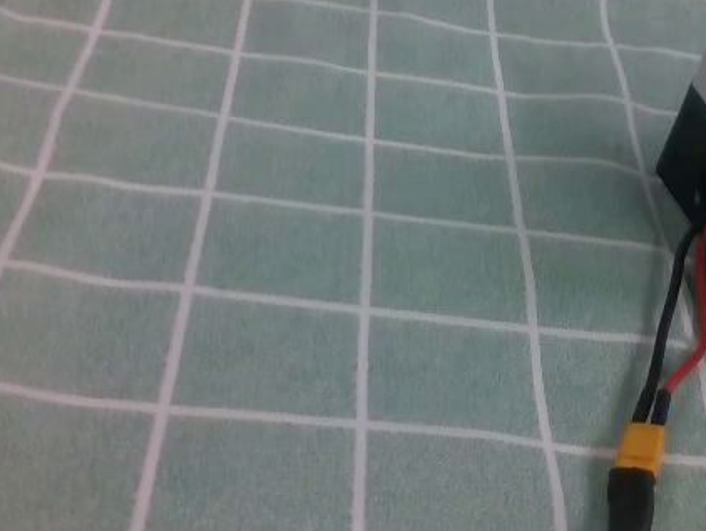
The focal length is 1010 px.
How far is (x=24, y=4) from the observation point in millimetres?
405

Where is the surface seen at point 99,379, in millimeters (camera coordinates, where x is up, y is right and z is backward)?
(-30, -66, -273)

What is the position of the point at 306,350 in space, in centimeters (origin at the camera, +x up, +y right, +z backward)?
(-2.4, -1.3, -28.6)

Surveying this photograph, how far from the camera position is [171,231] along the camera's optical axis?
0.318m

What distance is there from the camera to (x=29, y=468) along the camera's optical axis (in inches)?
9.91

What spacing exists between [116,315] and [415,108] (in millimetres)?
146

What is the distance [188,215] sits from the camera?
0.324 meters

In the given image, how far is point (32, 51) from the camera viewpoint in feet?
1.254

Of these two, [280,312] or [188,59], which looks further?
[188,59]

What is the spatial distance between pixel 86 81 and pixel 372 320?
15.0 cm

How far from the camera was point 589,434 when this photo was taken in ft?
0.891

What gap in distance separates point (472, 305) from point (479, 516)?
7.4 centimetres

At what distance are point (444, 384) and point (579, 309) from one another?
55 millimetres

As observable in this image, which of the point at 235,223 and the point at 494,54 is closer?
the point at 235,223

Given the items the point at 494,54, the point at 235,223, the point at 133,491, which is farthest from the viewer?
the point at 494,54

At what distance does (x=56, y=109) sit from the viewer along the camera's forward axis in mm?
358

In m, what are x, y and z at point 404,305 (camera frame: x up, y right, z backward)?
(-0.012, 0.015, -0.302)

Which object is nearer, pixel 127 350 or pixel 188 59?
pixel 127 350

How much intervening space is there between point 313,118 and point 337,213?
0.176 ft

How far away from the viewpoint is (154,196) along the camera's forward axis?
12.96 inches

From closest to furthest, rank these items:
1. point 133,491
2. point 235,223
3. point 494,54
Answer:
point 133,491 < point 235,223 < point 494,54

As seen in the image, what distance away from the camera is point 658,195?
0.353 metres

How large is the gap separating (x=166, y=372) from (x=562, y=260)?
12.9 centimetres
